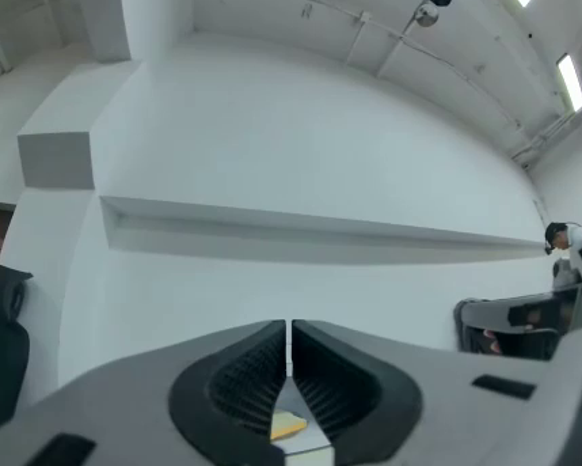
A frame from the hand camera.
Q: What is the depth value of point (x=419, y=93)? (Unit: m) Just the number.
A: 1.645
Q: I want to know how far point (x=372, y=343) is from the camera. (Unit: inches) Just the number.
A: 3.1
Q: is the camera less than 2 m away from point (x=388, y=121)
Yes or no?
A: Yes
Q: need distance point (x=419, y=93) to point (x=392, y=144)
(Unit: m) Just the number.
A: 1.284
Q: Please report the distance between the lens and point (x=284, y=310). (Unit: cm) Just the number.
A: 77.4
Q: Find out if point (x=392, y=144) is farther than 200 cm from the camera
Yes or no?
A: No
